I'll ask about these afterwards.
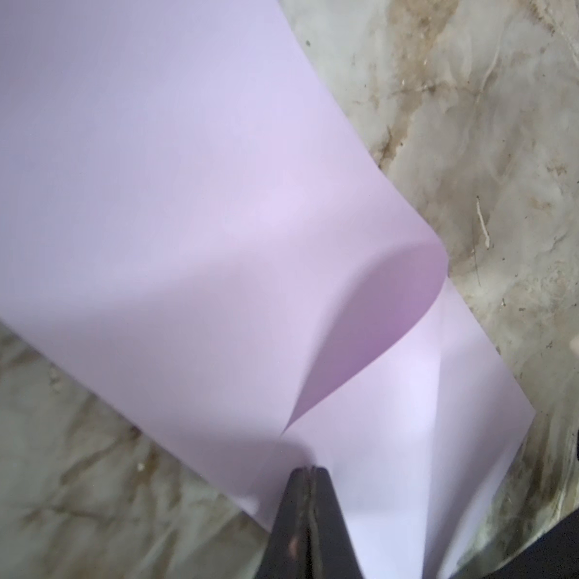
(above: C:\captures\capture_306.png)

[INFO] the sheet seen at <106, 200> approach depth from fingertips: 1.3 cm
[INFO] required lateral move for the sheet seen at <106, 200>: left
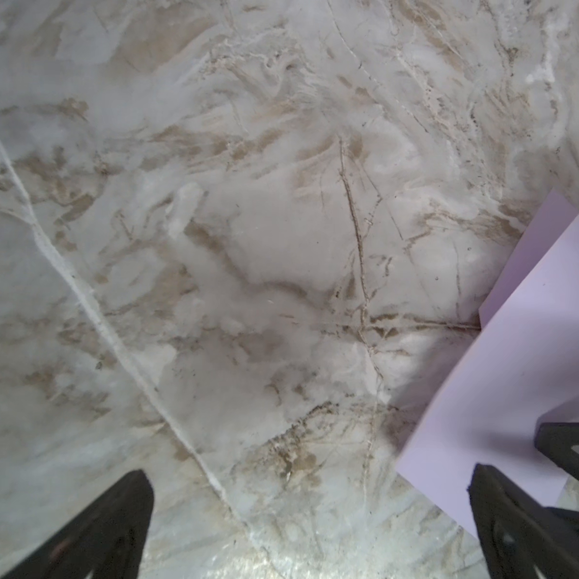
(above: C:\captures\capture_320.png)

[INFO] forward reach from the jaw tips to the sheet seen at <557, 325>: 8.9 cm
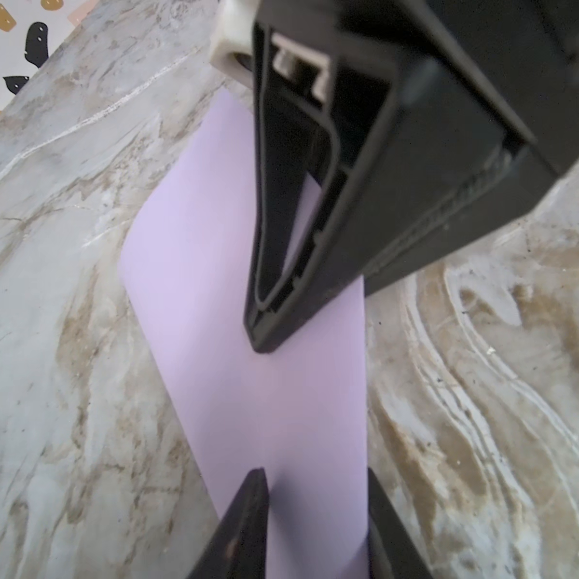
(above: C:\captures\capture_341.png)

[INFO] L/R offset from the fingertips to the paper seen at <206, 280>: left by 4.3 cm
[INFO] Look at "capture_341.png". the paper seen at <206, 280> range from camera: 13.7 cm
